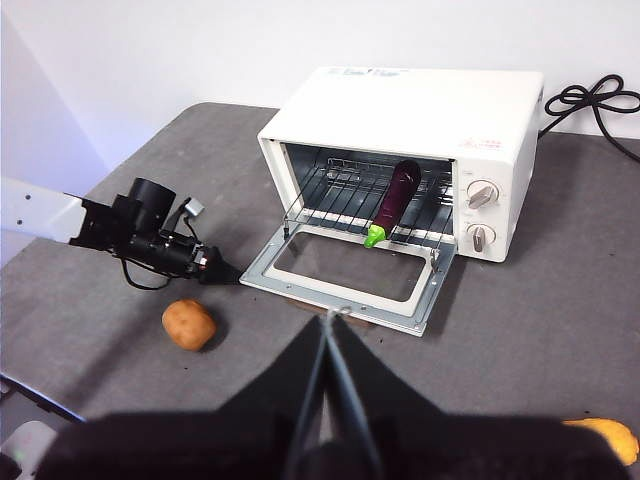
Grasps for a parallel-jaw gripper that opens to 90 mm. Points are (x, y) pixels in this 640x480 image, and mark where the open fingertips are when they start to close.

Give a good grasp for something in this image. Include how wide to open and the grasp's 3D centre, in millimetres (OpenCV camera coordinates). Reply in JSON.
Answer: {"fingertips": [[169, 344], [212, 310]], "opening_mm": 75, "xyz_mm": [-200, 130, 663]}

